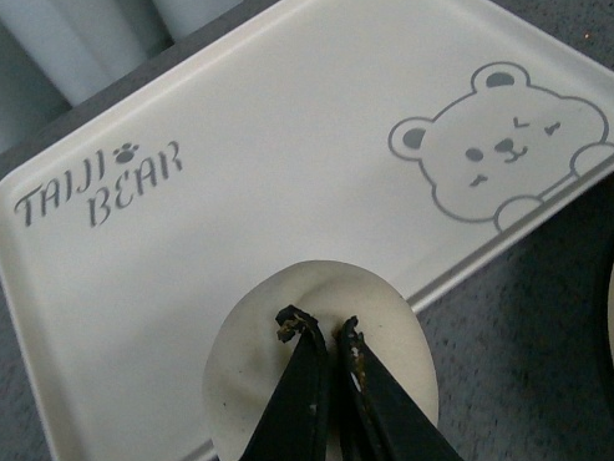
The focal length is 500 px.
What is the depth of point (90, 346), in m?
0.293
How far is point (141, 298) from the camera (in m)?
0.302
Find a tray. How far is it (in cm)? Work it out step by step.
Pixel: (387, 126)
Edge pixels: (29, 374), (523, 22)
Apparent span = √((523 - 29)² + (374 - 22)²) = 607 px
Physical span ≈ 37.7 cm
Depth = focal length · physical span / apparent span = 500 · 37.7 / 607 = 31.1 cm
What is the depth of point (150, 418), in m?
0.260
